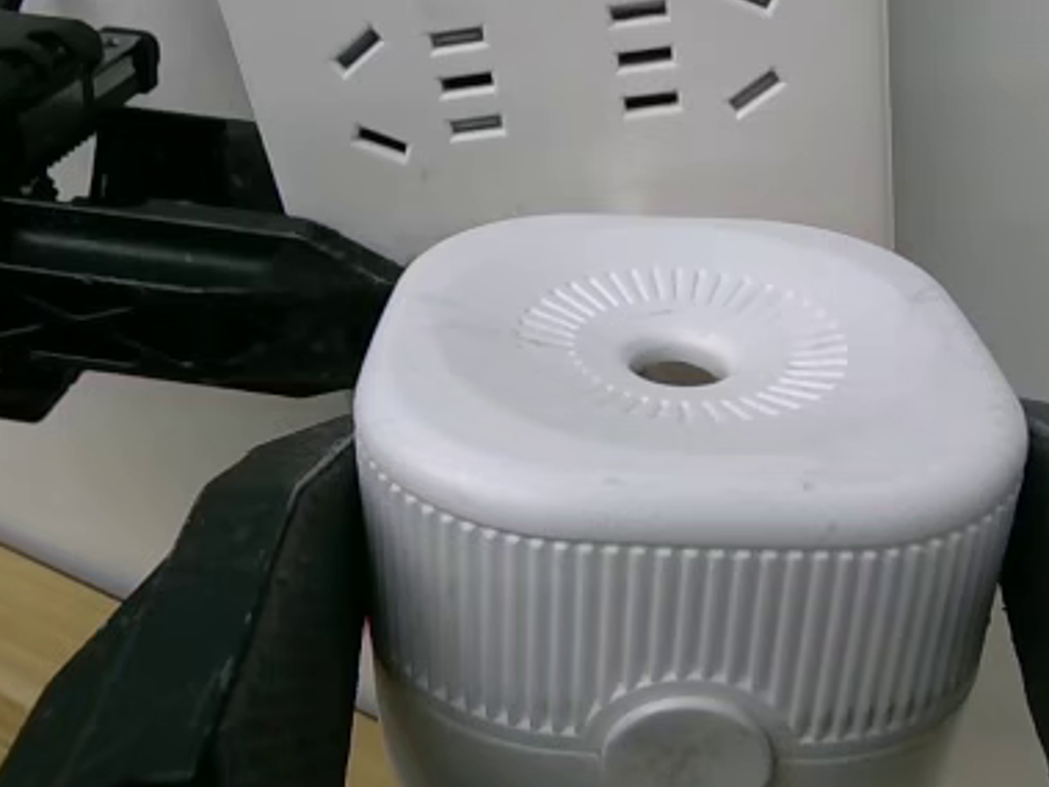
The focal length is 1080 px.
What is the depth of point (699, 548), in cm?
7.5
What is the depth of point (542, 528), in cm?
7.6
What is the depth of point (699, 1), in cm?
13.0
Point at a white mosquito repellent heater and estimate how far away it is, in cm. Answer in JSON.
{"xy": [683, 498], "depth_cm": 7.6}
